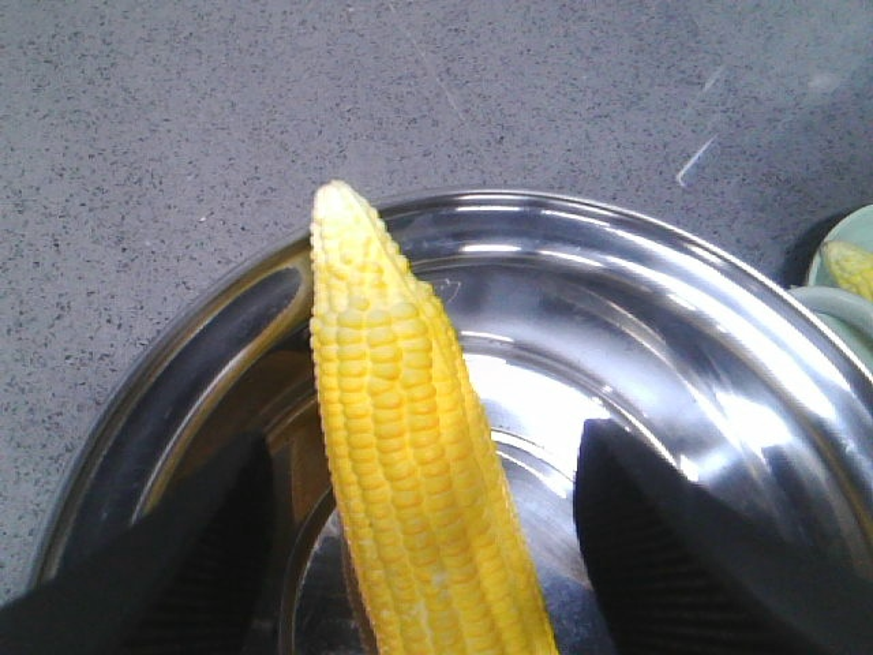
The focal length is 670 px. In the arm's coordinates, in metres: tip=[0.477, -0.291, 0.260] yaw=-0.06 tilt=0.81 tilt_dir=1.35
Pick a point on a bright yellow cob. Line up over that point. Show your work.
Bright yellow cob: pixel (441, 558)
Going straight down, the gripper lands at: (392, 492)
Error right in the image ≈ 0.012 m
Error up in the image ≈ -0.013 m
Image right, in the arm's axes = (cos(yaw), sin(yaw)) = (cos(-0.06), sin(-0.06)) = (0.998, -0.060)
Image up, in the arm's axes = (-sin(yaw), cos(yaw)) = (0.060, 0.998)
Move = error right × image right + error up × image up = 0.012 × (0.998, -0.060) + (-0.013) × (0.060, 0.998) = (0.011, -0.014) m
Goal = tip + move = (0.477, -0.291) + (0.011, -0.014) = (0.488, -0.305) m
Distance to move = √(0.011² + (-0.014)²) = 0.018 m
Lined up before moving (within 0.02 m)? 0.018 < 0.02, so yes
